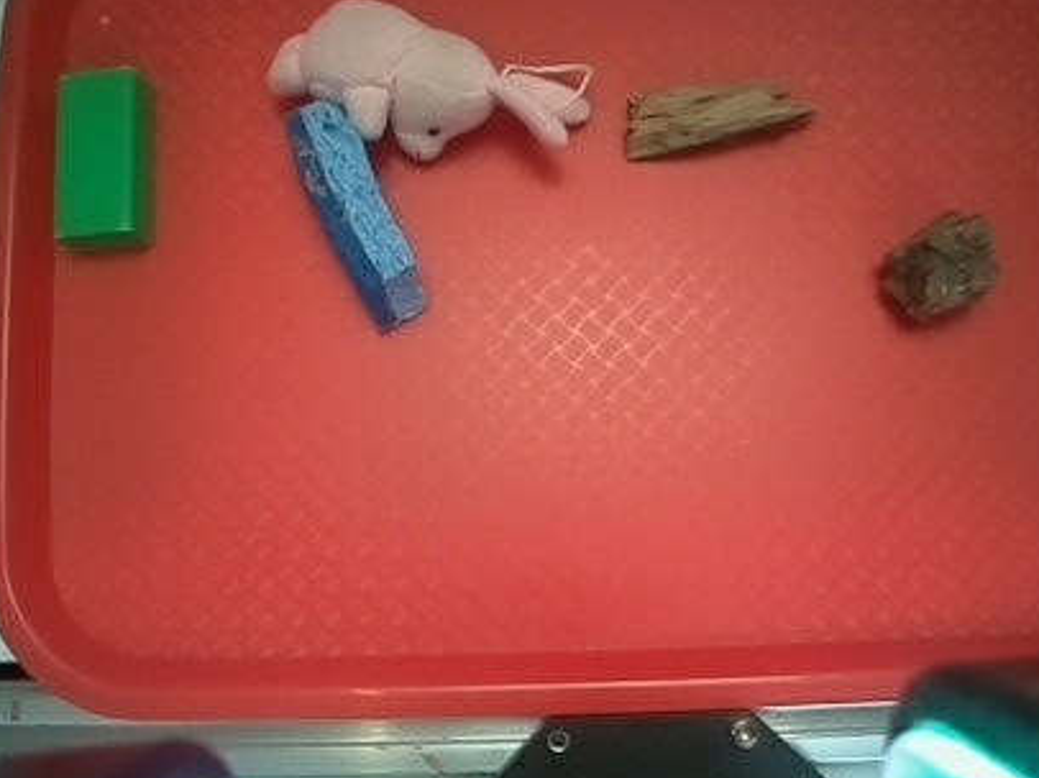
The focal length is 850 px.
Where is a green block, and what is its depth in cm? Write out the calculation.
Position in the image: (108, 157)
Opposite edges: (55, 158), (152, 158)
Apparent size = 152 - 55 = 97 px
True size ≈ 3.6 cm
Distance from the camera = focal length · true size / apparent size = 850 · 3.6 / 97 = 31.5 cm
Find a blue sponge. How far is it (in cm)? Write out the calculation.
Position in the image: (354, 216)
Opposite edges: (308, 106), (403, 322)
Apparent size = √((403 - 308)² + (322 - 106)²) = 236 px
True size ≈ 8.3 cm
Distance from the camera = focal length · true size / apparent size = 850 · 8.3 / 236 = 29.9 cm
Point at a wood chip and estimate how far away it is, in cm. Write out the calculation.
Position in the image: (715, 121)
Opposite edges: (627, 130), (796, 101)
Apparent size = √((796 - 627)² + (130 - 101)²) = 171 px
True size ≈ 6.4 cm
Distance from the camera = focal length · true size / apparent size = 850 · 6.4 / 171 = 31.8 cm
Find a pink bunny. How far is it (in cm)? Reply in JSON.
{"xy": [405, 75], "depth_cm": 29.3}
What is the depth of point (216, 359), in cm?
30.6
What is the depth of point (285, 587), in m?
0.301
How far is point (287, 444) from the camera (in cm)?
30.4
